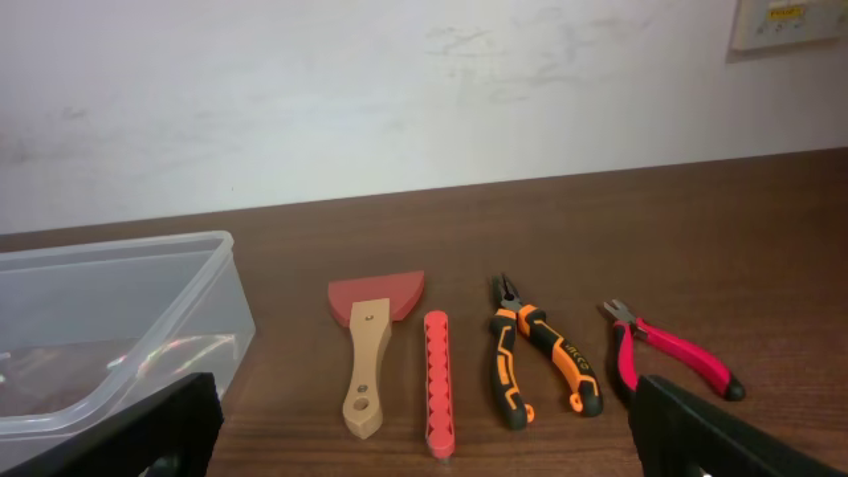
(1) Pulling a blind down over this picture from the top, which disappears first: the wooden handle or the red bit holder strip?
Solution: the wooden handle
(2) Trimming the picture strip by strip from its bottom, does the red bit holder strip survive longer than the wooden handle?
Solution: no
